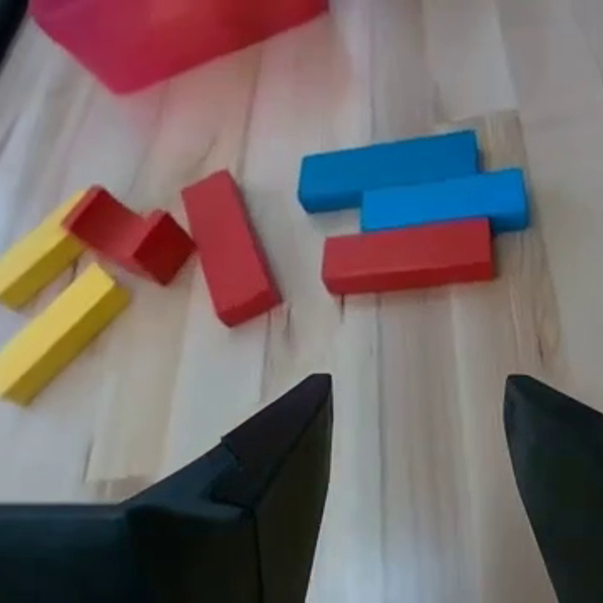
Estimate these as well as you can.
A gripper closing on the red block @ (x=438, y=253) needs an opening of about 0.026 metres.
